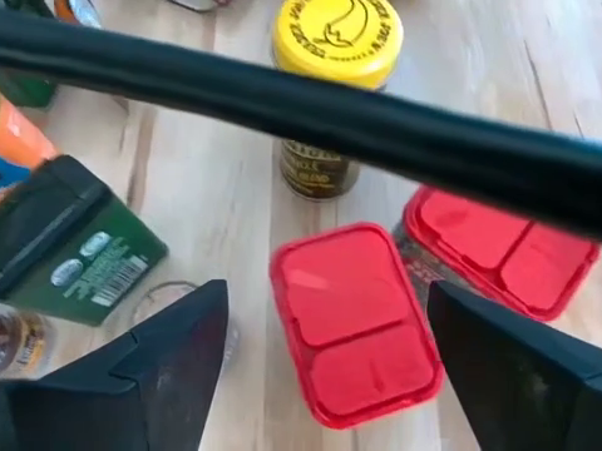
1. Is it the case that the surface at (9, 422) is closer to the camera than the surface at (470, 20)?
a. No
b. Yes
b
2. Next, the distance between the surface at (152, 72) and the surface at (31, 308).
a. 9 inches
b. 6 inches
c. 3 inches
b
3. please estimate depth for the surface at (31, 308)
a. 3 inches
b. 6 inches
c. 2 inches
b
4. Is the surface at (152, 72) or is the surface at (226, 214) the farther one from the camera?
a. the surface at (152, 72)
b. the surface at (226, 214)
b
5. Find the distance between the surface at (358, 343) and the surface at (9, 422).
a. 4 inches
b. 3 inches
a
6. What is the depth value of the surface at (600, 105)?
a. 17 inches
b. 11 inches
b
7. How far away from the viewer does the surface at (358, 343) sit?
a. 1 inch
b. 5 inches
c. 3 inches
b
